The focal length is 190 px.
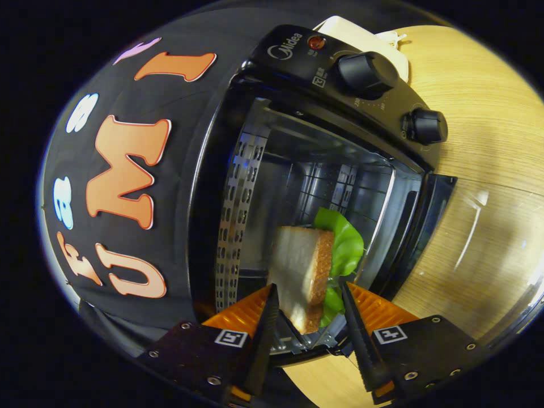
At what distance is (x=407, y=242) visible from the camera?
0.12m

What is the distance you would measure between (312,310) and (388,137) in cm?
14.3

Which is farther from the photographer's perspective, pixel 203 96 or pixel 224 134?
pixel 203 96

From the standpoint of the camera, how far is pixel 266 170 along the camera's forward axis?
314mm

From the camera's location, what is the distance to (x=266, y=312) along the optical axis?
0.309 feet

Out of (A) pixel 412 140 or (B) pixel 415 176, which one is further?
(B) pixel 415 176

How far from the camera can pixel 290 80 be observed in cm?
6.2

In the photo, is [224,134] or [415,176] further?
[415,176]

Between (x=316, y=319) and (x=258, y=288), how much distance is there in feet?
0.56

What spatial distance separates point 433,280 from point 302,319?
12.8cm

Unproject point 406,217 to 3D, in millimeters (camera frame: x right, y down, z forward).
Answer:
(112, 12, 126)

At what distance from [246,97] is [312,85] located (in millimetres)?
29

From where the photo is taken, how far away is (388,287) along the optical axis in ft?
0.42

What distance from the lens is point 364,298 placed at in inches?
3.86

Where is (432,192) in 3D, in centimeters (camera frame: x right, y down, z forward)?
(12.9, -1.3, 10.9)

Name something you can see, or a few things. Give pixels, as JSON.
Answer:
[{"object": "black toaster oven", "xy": [300, 54]}, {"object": "wooden table", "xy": [481, 96]}, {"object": "wire rack", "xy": [300, 340]}, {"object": "perforated cavity side wall", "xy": [237, 215]}]

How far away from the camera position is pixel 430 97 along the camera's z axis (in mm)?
127

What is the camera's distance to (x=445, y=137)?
7.9cm
